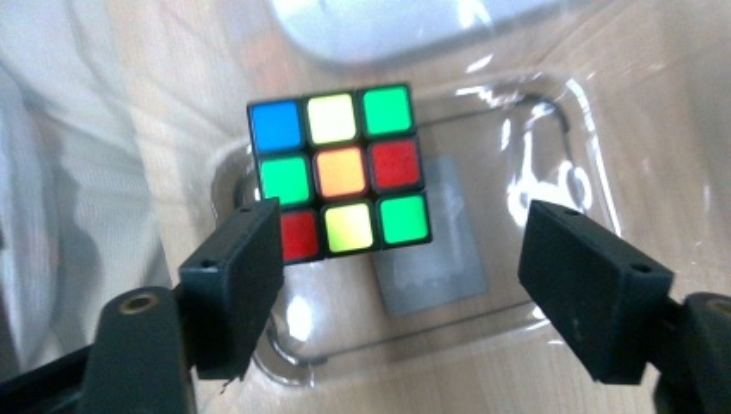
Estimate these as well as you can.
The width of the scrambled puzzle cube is 54 millimetres.
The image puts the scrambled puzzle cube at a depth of 126 millimetres.
